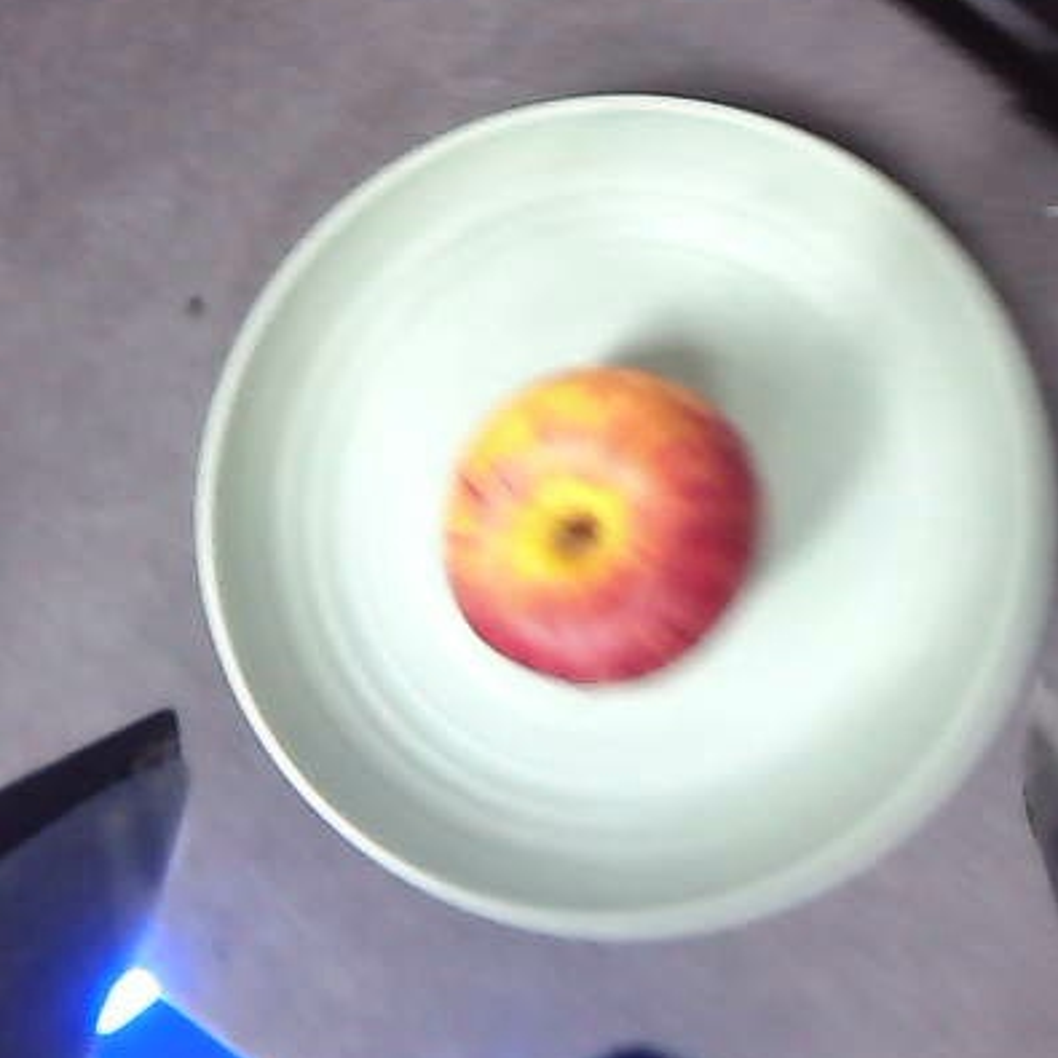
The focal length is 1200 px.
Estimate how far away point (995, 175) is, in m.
0.30
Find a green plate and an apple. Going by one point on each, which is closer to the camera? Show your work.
Green plate: at (357, 330), depth ~ 30.0 cm
Apple: at (601, 526), depth ~ 24.4 cm
Compare the depths: 24.4 < 30.0
Closer: apple
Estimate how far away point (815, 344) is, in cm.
30.4
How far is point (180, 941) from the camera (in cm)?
32.5
